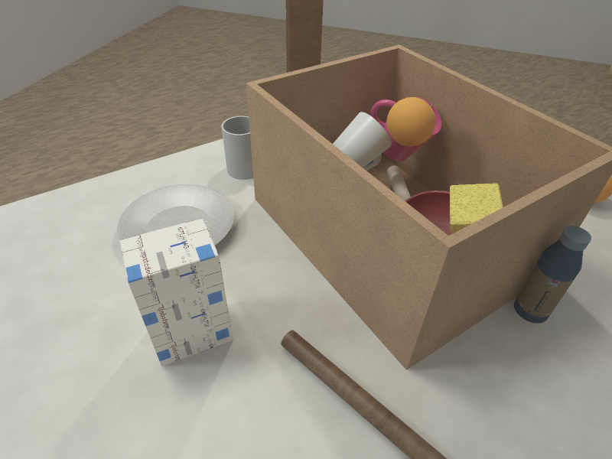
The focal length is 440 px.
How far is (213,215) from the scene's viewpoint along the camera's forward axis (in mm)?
745

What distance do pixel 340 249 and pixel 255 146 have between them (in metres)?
0.236

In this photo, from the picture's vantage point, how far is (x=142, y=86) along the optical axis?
2.589 m

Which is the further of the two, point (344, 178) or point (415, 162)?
point (415, 162)

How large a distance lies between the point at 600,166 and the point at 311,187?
34.1cm

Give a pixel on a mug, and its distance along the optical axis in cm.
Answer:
(238,148), 78.4 cm

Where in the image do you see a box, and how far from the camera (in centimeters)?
(178,289), 47.1 centimeters

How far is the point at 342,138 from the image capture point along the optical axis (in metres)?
0.666

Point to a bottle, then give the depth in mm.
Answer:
(552,275), 545 mm

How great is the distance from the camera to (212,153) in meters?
0.896

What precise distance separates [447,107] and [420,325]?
0.392 meters

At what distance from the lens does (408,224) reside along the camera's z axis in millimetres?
437

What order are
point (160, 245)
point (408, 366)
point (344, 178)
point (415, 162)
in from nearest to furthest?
point (160, 245) → point (344, 178) → point (408, 366) → point (415, 162)

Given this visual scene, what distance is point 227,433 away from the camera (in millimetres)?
488

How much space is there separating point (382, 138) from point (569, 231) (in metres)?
0.279

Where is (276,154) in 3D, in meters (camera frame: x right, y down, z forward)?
(-0.043, -0.110, 0.643)

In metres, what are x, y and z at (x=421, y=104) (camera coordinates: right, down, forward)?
(0.163, -0.176, 0.614)

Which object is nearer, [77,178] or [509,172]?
[509,172]

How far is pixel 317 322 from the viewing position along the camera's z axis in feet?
1.965

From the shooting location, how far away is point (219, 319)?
534 millimetres
